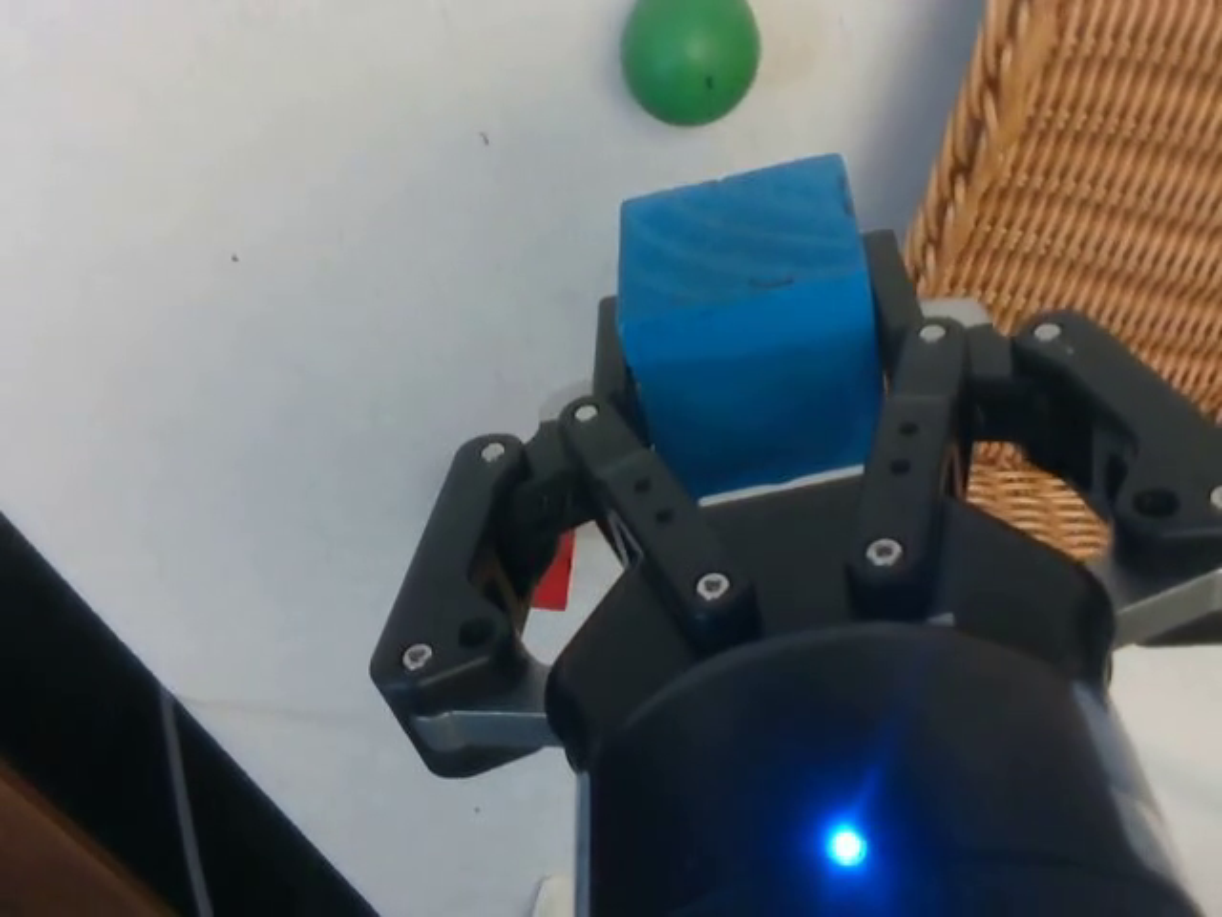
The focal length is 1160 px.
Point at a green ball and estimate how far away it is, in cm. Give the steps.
Position in the image: (690, 52)
Endpoints: (621, 63), (757, 63)
Size in pixels = 757 - 621 = 136 px
Real size ~ 4.1 cm
Depth = focal length * real size / size in pixels = 1160 * 4.1 / 136 = 35.0 cm
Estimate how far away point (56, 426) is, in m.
0.516
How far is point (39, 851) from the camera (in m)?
0.858
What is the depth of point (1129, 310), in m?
0.430
